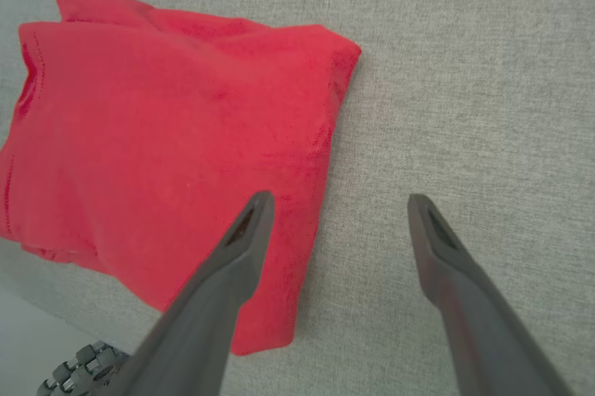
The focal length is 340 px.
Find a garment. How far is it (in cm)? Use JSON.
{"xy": [163, 137], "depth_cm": 17.2}
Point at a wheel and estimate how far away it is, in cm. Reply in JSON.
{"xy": [74, 373], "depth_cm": 44.3}
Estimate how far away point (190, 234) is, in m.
0.163
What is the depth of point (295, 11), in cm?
19.3
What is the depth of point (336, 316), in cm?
16.8
